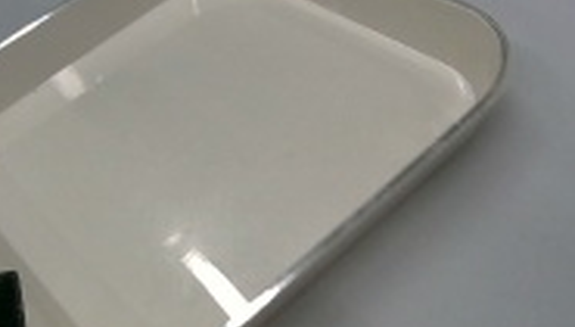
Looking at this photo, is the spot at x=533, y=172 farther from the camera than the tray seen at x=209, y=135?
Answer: No.
